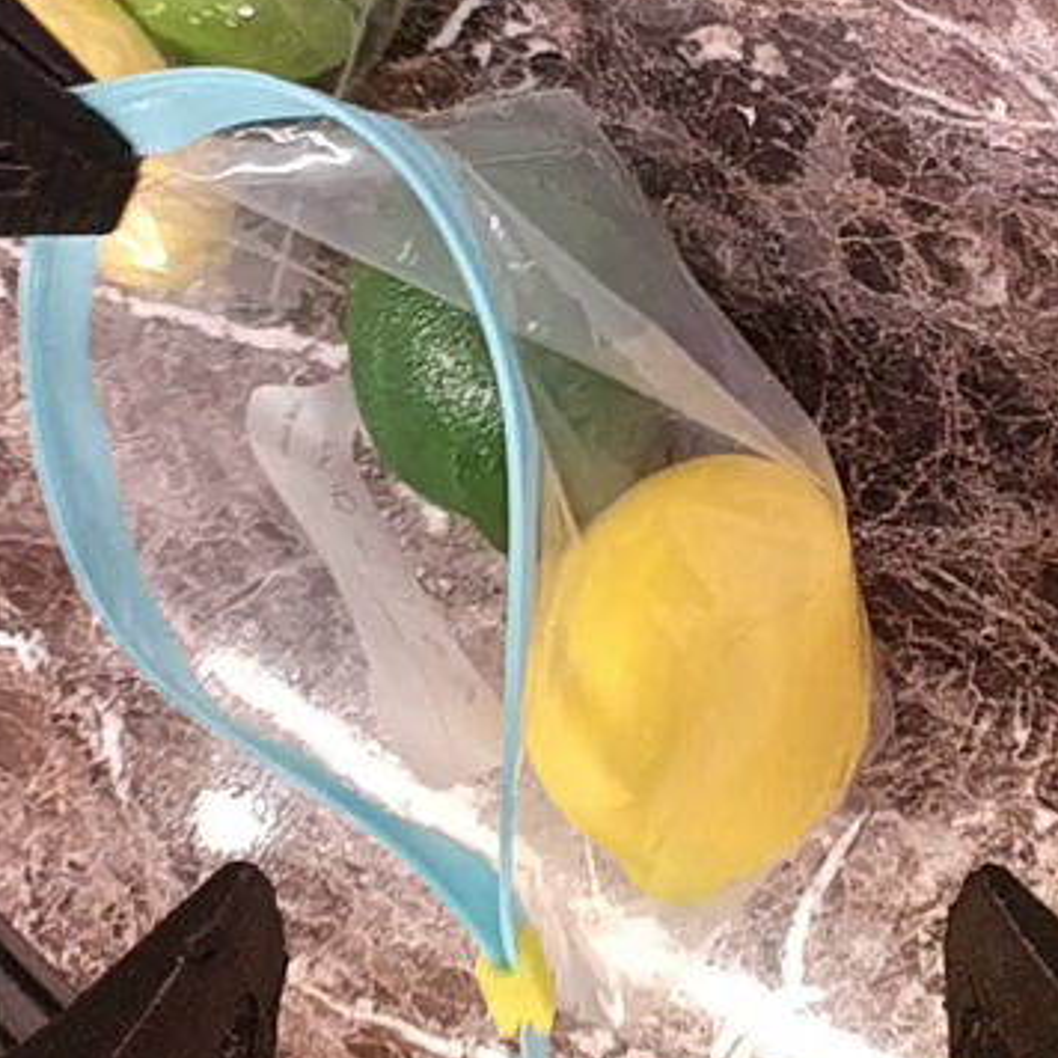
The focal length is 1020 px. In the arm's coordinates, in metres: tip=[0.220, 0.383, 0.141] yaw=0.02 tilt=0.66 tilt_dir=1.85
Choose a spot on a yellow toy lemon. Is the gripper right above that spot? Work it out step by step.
Yellow toy lemon: pixel (702, 652)
Going straight down, the gripper lands at: (704, 795)
Gap right in the picture ~ 0.000 m
Gap up in the picture ~ 0.025 m
Picture right, in the arm's axes = (cos(yaw), sin(yaw)) = (cos(0.02), sin(0.02)) = (1.000, 0.020)
Picture up, in the arm's axes = (-sin(yaw), cos(yaw)) = (-0.020, 1.000)
Move = gap right * picture right + gap up * picture up = 0.000 * (1.000, 0.020) + 0.025 * (-0.020, 1.000) = (-0.001, 0.025) m
Goal = tip + move = (0.220, 0.383) + (-0.001, 0.025) = (0.219, 0.408) m
Distance to move = sqrt((-0.001)**2 + 0.025**2) = 0.025 m
Lined up (within 0.02 m)? 0.025 >= 0.02, so no
